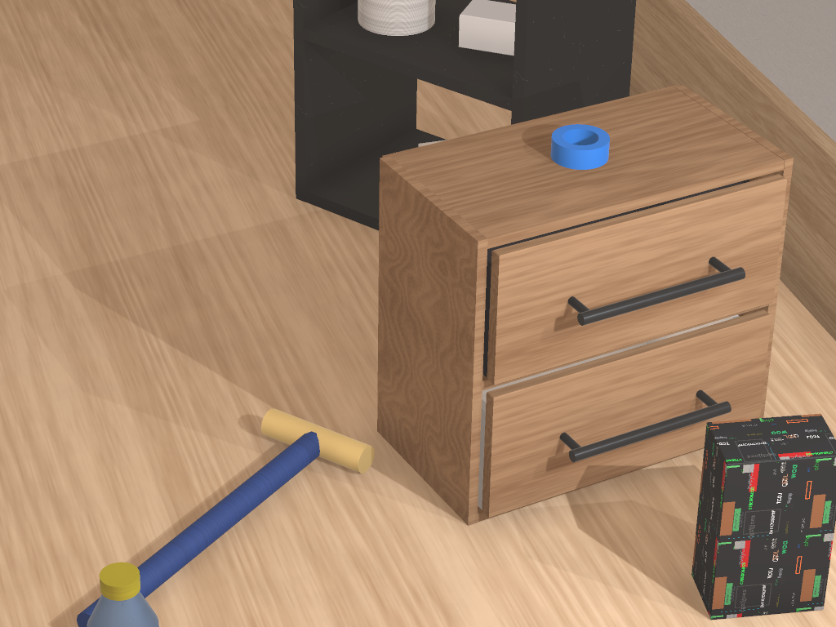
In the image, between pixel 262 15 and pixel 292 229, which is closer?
pixel 292 229

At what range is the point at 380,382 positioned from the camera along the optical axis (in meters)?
2.090

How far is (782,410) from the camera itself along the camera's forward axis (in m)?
2.168

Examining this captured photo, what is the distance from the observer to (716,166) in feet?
6.475

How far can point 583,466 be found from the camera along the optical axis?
6.631 feet

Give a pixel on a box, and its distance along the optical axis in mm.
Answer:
(765, 516), 1842 mm

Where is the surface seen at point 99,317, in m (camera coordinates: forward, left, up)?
(2.295, 0.326, -0.004)

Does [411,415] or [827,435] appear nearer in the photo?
[827,435]

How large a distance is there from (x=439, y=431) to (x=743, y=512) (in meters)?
0.304

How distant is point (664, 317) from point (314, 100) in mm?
630

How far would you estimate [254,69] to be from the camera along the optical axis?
9.221ft

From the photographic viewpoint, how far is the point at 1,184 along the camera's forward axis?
8.324 ft

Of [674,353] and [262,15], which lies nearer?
[674,353]

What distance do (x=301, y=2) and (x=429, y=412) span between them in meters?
0.581

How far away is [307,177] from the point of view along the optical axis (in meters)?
2.501

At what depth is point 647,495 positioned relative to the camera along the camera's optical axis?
204.4 cm

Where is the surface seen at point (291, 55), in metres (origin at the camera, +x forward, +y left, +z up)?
(2.850, 0.161, 0.328)

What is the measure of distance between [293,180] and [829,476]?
916 millimetres
